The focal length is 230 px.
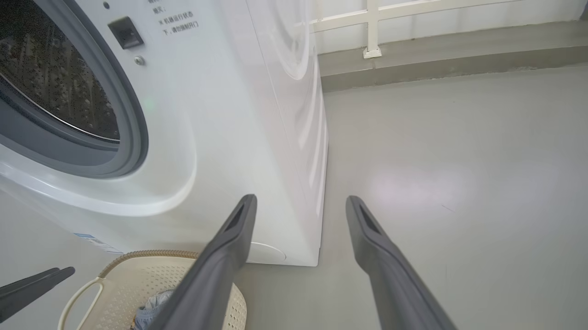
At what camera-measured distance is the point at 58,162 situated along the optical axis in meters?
0.329

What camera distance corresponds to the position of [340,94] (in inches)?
35.64

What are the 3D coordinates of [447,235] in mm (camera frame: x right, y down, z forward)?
(306, 142, 441)

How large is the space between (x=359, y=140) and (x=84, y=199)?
0.681 m

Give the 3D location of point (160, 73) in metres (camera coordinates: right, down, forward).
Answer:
(-0.120, -0.082, 0.193)

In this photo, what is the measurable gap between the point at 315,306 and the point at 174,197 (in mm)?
314

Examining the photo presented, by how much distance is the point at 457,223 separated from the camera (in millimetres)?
453

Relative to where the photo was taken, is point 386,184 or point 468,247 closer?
point 468,247

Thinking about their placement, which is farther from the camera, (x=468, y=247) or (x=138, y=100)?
(x=468, y=247)

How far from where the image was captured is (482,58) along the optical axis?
0.755m

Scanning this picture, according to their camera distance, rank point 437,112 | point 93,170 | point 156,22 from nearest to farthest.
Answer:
point 156,22 < point 93,170 < point 437,112

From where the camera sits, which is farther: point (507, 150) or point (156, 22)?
point (507, 150)

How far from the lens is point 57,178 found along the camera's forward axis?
0.360 m

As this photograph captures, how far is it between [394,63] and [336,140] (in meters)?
0.395

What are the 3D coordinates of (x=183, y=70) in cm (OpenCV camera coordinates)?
(-8.7, -7.4, 17.1)

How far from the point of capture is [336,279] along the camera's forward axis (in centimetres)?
43.1

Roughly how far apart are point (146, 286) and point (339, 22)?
982 millimetres

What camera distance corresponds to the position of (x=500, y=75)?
758 mm

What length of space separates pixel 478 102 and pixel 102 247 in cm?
116.6

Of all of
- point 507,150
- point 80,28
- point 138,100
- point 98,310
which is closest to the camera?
point 80,28

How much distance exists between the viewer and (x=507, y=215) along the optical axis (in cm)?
43.8

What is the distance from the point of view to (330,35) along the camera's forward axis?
92.6 centimetres

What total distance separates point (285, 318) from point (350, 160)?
1.401 ft
